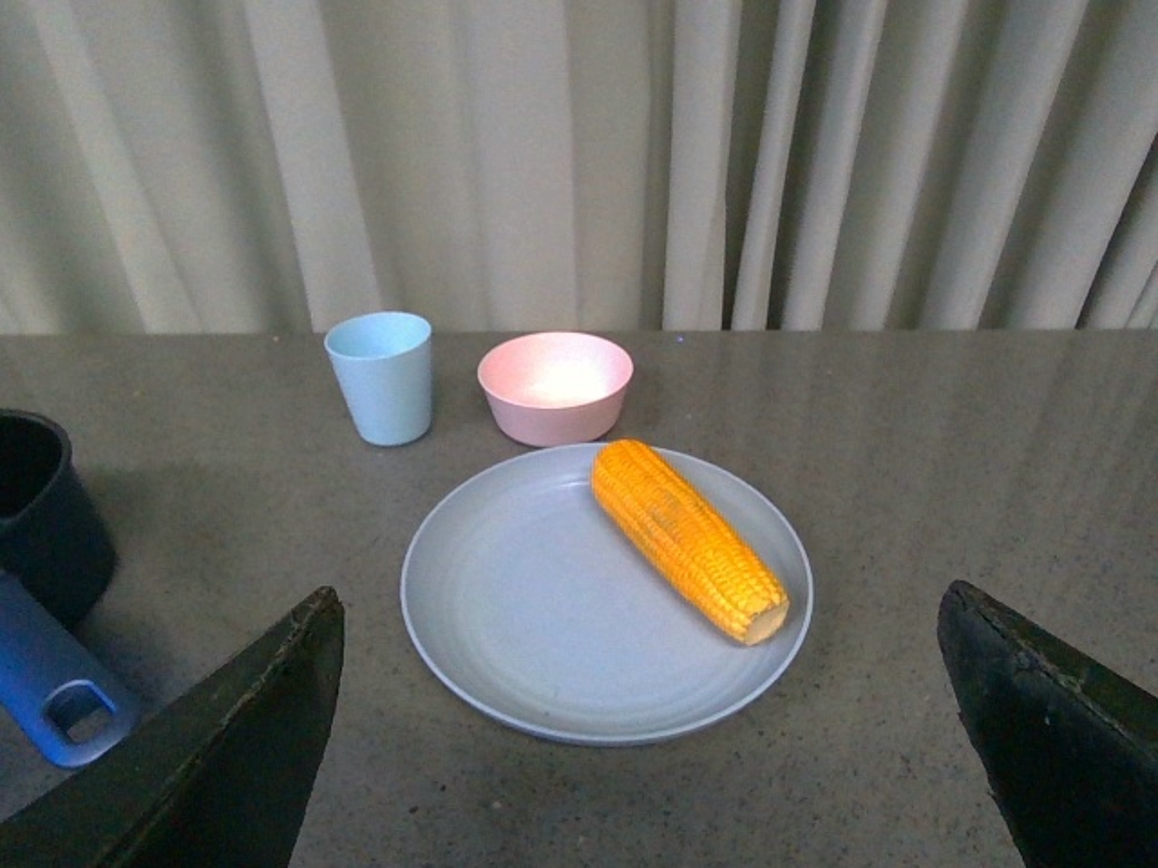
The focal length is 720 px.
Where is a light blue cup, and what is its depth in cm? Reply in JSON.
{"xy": [371, 378], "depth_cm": 51.5}
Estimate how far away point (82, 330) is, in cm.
76.5
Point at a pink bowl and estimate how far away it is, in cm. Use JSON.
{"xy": [552, 384], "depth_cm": 61.7}
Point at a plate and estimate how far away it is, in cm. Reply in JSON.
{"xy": [536, 613], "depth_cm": 40.5}
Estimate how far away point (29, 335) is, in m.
0.74
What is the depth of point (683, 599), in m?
0.41
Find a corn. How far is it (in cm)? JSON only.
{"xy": [664, 516], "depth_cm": 40.9}
